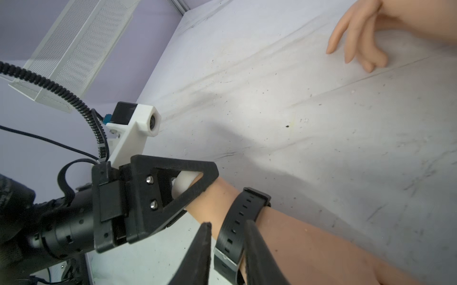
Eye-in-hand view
What about the black rubber watch, within 10 centimetres of the jaw tips? Reply YES or NO.
YES
